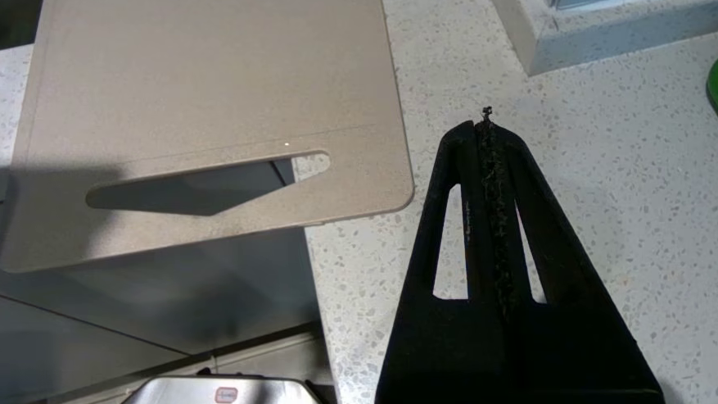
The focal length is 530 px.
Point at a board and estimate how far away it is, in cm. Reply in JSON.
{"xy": [216, 24], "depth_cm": 37.5}
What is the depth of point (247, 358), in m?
1.076
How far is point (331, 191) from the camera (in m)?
0.321
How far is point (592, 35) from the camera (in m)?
0.349
